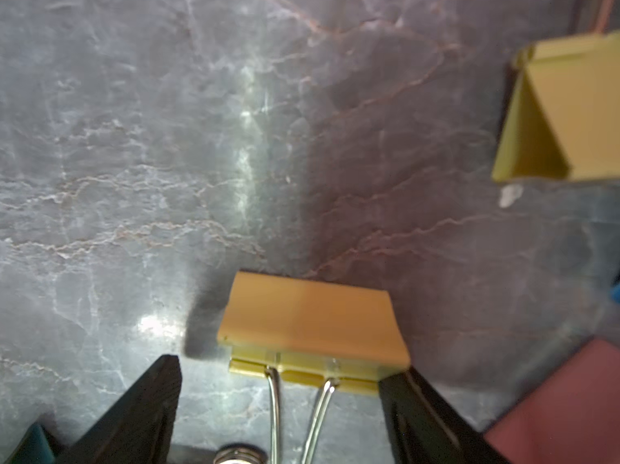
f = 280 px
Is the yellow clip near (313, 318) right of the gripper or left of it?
right

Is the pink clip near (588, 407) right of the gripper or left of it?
right

